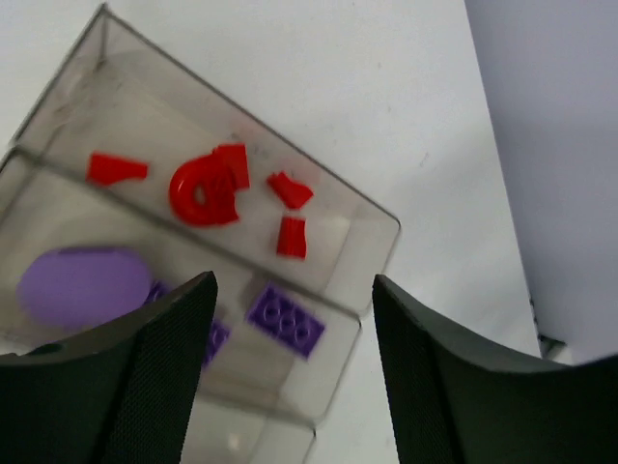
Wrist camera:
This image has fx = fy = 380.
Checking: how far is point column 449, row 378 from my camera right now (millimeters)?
68 mm
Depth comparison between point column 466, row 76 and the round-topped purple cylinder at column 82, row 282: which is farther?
point column 466, row 76
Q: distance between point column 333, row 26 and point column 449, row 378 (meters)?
0.303 m
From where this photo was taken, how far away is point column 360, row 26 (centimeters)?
31.5 cm
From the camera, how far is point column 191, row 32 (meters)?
0.248 m
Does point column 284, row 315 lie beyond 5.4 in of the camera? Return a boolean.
true
